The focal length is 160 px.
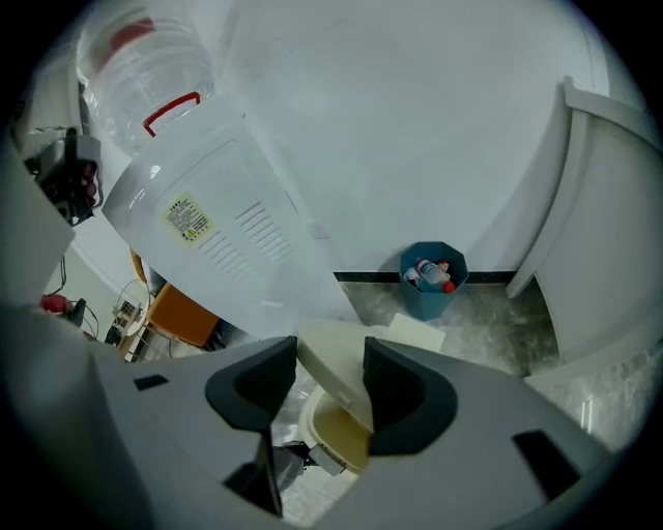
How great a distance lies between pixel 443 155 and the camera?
11.93 inches

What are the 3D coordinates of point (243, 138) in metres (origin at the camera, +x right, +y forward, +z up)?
(-0.136, 0.180, 0.186)

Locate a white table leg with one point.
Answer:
(563, 207)

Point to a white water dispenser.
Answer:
[213,232]

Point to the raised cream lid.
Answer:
[335,375]

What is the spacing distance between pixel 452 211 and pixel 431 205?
7.0 cm

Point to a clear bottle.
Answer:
(141, 61)

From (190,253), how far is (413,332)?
0.41 meters

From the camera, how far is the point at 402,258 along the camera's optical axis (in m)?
0.51

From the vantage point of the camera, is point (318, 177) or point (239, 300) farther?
point (318, 177)

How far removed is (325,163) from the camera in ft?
1.36

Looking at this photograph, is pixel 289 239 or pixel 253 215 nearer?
pixel 253 215

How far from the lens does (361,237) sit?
0.58 m

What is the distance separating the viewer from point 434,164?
1.070 ft

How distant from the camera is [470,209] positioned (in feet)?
1.20

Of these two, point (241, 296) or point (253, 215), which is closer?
point (253, 215)

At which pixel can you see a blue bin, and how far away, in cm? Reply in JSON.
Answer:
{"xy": [433, 278], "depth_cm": 42.1}

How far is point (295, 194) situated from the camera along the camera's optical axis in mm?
519

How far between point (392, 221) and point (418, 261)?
17.5 centimetres

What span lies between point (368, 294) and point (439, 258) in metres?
0.37

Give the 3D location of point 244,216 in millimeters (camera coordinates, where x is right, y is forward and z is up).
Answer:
(-150, 238, 74)

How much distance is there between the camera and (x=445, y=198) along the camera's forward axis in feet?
1.23
